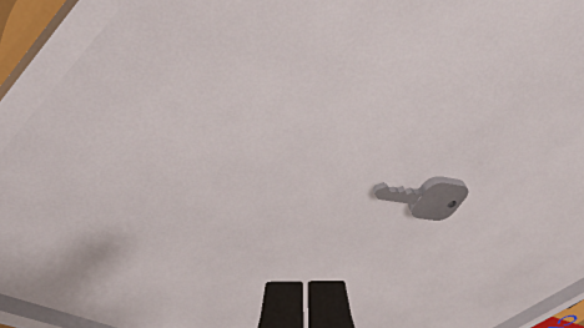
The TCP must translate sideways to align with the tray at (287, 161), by 0.5 cm to the left.
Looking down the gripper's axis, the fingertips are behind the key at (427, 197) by 11.3 cm.
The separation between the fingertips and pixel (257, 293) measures 15.5 cm.
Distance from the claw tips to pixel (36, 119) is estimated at 10.8 cm.
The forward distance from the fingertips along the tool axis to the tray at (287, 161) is 9.9 cm.
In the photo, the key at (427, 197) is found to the right of the gripper.
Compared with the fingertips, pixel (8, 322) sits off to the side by 11.4 cm to the left.
